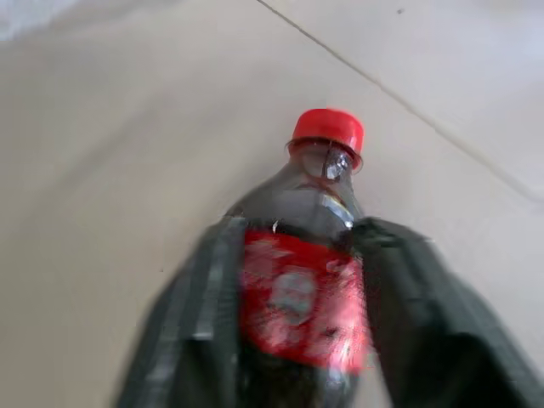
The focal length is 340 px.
The small cola bottle seen at (326,183) sits 10.8cm from the camera.
The z-distance from the camera to point (359,252) is 8.8cm.
The camera sees point (214,283) at a depth of 6.6cm.
Compared with point (359,148), point (84,191) is farther from the lens by 2.4cm.
Relative to the camera, point (412,110) sits at a depth of 17.7cm.
From the lens, point (510,179) is about 17.0cm away.
Relative to the camera, point (369,330) sits at a depth of 8.3cm.
Taking depth into account, point (214,283) and the small cola bottle seen at (326,183) are 5.6cm apart.
